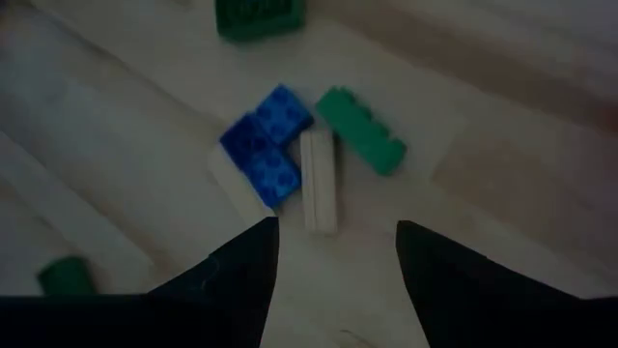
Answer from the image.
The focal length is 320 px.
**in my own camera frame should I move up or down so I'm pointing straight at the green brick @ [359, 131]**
up

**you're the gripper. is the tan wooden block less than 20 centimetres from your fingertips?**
yes

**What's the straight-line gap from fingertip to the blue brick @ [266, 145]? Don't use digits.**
thirteen centimetres

